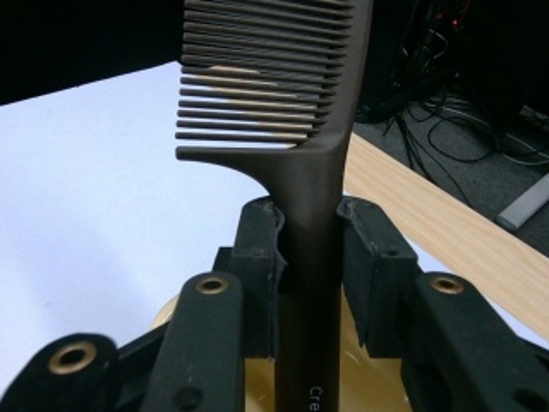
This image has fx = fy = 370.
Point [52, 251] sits 0.256 metres from the camera.
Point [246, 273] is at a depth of 0.075 metres.
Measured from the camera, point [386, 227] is 0.087 metres away.
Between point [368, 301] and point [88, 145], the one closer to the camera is point [368, 301].
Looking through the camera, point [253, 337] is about 0.078 metres away.
